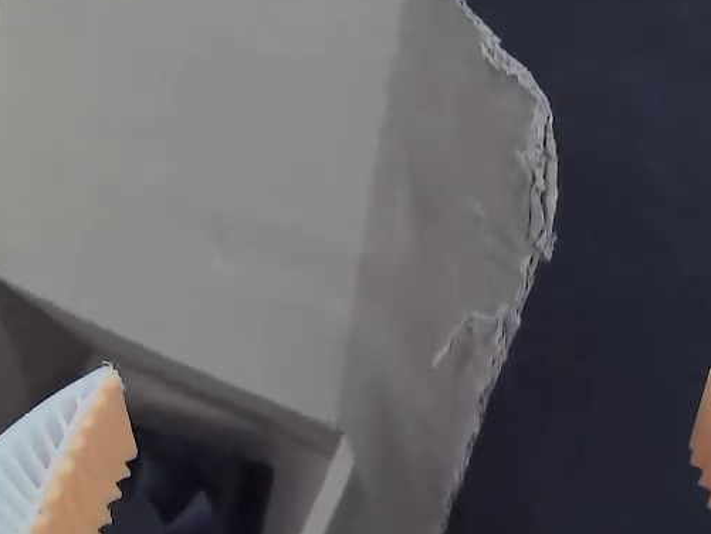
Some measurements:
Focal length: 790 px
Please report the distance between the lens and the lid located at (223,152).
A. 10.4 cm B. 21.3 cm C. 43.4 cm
B
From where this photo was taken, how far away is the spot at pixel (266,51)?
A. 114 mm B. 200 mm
B
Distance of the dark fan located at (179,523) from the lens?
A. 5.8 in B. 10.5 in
B
